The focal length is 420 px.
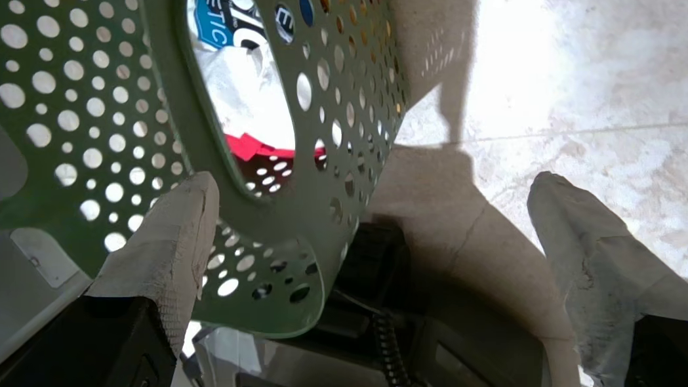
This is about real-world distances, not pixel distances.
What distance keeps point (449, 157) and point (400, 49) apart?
5.92 inches

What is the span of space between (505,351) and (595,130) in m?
0.314

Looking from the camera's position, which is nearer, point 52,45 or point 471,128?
point 52,45

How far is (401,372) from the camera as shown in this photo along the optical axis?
390 millimetres

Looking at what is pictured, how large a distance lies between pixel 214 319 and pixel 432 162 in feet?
1.116

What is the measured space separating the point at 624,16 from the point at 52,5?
0.509 m

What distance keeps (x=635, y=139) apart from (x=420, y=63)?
9.43 inches

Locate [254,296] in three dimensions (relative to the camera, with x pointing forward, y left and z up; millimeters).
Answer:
(359, 77, -88)

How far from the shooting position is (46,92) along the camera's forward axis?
368 mm

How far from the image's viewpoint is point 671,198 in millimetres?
457

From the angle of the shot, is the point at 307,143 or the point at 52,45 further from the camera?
the point at 52,45

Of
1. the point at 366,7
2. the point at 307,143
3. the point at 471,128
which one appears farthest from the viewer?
the point at 471,128

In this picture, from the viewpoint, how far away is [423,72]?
493 mm

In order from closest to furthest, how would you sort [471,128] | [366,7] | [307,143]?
1. [307,143]
2. [366,7]
3. [471,128]

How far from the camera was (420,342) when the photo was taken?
0.430 metres

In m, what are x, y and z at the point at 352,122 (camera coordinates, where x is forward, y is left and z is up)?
(0.318, -0.006, 0.053)

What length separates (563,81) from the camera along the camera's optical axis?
0.433 meters

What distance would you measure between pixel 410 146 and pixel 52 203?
1.323ft

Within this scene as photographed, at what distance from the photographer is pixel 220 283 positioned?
0.384 m

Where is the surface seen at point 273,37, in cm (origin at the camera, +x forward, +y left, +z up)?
(21.0, 3.5, 7.8)

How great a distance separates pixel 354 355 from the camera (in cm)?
42.2

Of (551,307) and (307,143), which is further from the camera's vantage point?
(551,307)

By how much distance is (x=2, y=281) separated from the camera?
867 mm
